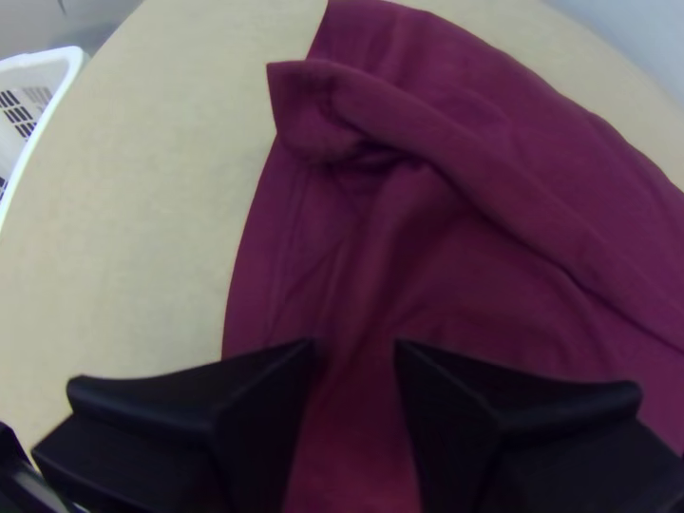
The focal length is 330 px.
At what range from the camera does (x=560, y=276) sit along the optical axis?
0.147 m

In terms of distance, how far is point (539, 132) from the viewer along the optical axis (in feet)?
0.556

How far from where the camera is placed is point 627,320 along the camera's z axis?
0.149 m

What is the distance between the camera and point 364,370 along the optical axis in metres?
0.130

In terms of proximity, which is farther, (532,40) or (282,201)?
(532,40)

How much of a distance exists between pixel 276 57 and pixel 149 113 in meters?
0.084

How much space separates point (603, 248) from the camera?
6.09 inches

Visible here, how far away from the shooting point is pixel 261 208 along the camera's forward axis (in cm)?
14.6

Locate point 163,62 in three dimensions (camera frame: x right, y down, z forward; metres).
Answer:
(-0.121, -0.131, 0.169)

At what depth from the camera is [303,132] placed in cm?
13.8

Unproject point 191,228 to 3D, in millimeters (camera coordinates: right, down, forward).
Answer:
(-72, -13, 144)

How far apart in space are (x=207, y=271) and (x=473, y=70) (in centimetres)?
18.5

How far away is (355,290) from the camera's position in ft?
0.442

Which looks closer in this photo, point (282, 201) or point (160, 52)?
point (282, 201)

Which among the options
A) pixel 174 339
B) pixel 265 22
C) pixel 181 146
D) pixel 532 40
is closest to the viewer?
pixel 174 339

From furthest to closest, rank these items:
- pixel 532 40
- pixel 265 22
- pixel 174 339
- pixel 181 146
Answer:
pixel 532 40, pixel 265 22, pixel 181 146, pixel 174 339

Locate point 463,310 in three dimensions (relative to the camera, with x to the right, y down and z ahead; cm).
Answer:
(5.4, 2.4, 13.9)

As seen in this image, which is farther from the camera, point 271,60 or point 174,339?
point 271,60

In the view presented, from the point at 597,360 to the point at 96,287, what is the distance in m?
0.283

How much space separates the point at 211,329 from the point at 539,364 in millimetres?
161

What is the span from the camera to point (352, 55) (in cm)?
16.2

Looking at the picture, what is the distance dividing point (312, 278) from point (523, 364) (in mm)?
112

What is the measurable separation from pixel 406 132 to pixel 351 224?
4.9 centimetres
